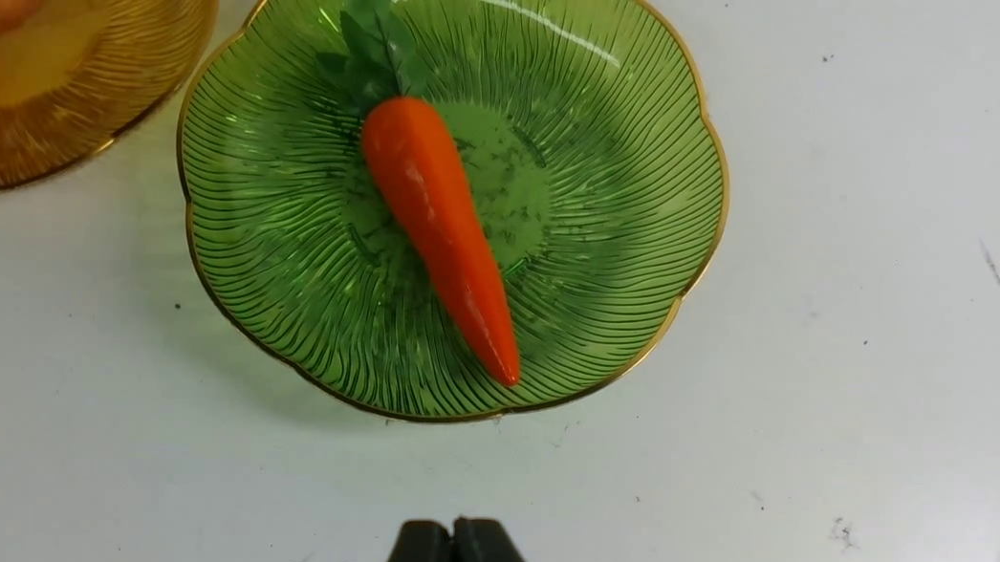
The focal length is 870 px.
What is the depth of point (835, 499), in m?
0.400
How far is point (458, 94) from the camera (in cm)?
41.4
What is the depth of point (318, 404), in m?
0.396
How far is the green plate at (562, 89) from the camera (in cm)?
38.4
